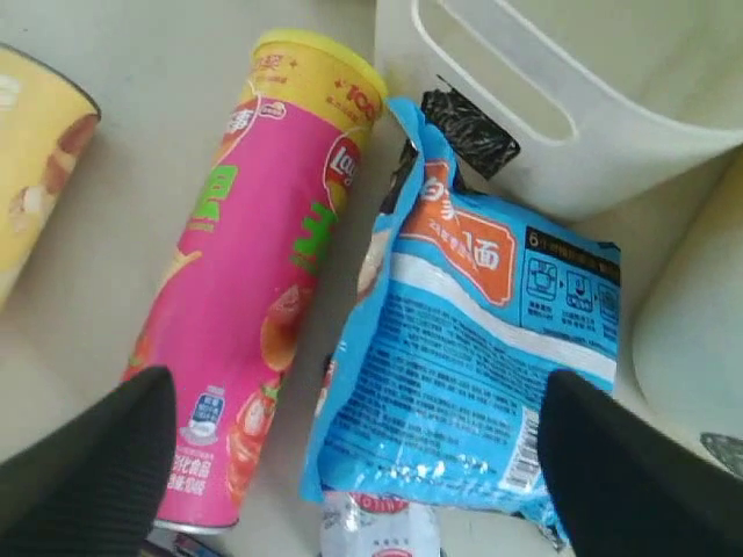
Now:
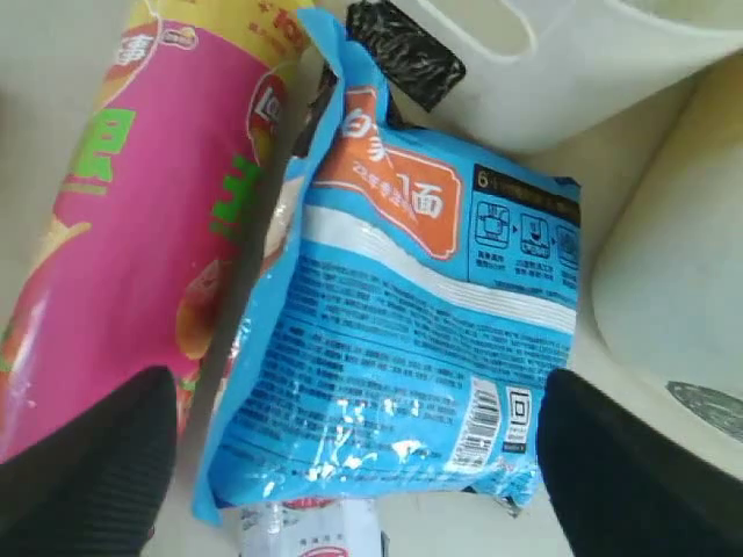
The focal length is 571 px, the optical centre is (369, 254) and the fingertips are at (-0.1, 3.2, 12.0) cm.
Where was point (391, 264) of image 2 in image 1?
[459, 304]
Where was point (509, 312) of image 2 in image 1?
[555, 356]
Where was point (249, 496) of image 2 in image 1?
[344, 483]
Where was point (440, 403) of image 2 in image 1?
[497, 425]
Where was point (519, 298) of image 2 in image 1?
[565, 345]
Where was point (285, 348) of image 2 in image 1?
[373, 367]
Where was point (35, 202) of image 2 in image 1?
[157, 234]
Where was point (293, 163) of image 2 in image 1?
[381, 217]
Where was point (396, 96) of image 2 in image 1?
[461, 167]
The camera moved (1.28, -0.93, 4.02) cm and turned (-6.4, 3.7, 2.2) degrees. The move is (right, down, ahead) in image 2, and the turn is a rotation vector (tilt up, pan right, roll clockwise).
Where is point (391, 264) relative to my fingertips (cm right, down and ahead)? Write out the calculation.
In image 1: (459, 304)
Lens distortion: small
With the camera's turn undone = (459, 304) rotated by (6.4, -3.7, -2.2) degrees = (422, 237)
Parallax in x = 422 − 391 = 31 px
Pixels from centre = 422 − 369 = 53 px
Depth = (focal length × move right − pixels from centre × move ahead) / parallax = (571 × 1.28 − 53 × 4.02) / 31 = (730.88 − 213.06) / 31 = 517.82 / 31 = 16.7 cm
Right of the camera = (x − centre x) × depth / focal length = (391 − 369) × 16.7 / 571 = 0.6 cm
Down from the camera = (y − centre y) × depth / focal length = (264 − 254) × 16.7 / 571 = 0.3 cm
From the fingertips = (right, down, depth) − fingertips = (0.6, 0.3, 16.7) − (-0.1, 3.2, 12.0) = (0.7, -2.9, 4.7) cm
Would closing now pinch that exact spot? no
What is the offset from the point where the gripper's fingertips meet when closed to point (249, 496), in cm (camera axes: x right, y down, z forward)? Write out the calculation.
In image 1: (344, 483)
Lens distortion: small
With the camera's turn undone = (344, 483) rotated by (6.4, -3.7, -2.2) degrees = (316, 414)
Parallax in y = 414 − 496 = -82 px
Pixels from centre = 414 − 254 = 160 px
Depth = (focal length × move down − pixels from centre × move ahead) / parallax = (571 × (-0.93) − 160 × 4.02) / (-82) = (-531.03 − 643.2) / (-82) = -1174.23 / (-82) = 14.3 cm
Right of the camera = (x − centre x) × depth / focal length = (249 − 369) × 14.3 / 571 = -3.0 cm
Down from the camera = (y − centre y) × depth / focal length = (496 − 254) × 14.3 / 571 = 6.1 cm
From the fingertips = (right, down, depth) − fingertips = (-3.0, 6.1, 14.3) − (-0.1, 3.2, 12.0) = (-2.9, 2.9, 2.3) cm
Would closing now pinch that exact spot? no
